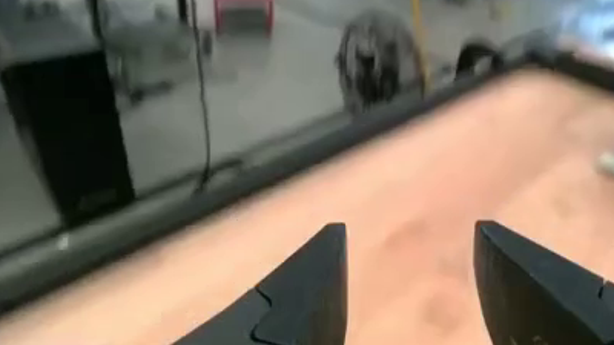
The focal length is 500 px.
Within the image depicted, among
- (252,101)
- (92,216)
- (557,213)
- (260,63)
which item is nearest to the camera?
(557,213)

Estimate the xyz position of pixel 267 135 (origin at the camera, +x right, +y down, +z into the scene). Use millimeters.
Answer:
(-163, -161, 2186)

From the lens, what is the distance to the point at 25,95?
1.464m

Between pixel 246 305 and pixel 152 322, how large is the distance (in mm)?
299

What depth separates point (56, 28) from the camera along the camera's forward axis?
64.79 inches

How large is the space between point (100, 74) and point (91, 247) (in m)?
1.289

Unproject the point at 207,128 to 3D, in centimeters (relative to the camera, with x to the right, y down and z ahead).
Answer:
(-42.4, -19.6, 222.4)

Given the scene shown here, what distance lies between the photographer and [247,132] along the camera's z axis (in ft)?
7.250

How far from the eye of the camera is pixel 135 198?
5.965 ft

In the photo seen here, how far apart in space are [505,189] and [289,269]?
0.435 meters

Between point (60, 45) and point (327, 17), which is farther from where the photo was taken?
point (327, 17)

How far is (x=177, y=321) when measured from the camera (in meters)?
0.345

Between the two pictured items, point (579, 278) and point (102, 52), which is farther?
point (102, 52)

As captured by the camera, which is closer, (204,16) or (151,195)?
(151,195)

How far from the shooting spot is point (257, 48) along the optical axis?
9.968ft

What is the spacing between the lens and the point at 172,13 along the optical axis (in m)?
3.219

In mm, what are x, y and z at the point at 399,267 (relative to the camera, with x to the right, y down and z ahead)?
(73, 74, 384)

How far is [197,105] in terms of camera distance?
2.417m

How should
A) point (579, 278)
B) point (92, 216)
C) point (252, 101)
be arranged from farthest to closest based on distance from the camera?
point (252, 101)
point (92, 216)
point (579, 278)

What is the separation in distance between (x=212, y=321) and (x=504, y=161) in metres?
0.495

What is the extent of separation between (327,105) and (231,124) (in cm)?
48.2

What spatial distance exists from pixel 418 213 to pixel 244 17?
3007 millimetres

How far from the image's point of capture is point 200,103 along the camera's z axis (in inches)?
95.76
